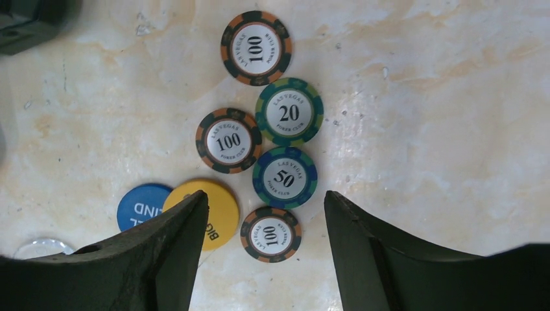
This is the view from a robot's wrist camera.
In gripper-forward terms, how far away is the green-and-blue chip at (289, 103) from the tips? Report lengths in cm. 4.8 centimetres.
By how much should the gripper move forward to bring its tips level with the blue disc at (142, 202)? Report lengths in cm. 1.2 centimetres.
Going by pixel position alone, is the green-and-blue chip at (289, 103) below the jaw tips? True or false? False.
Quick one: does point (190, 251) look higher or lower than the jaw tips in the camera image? Lower.
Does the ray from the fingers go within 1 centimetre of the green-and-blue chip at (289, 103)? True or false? False.
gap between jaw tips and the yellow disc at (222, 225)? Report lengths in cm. 4.7 centimetres.
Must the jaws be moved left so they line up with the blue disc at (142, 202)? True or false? True.
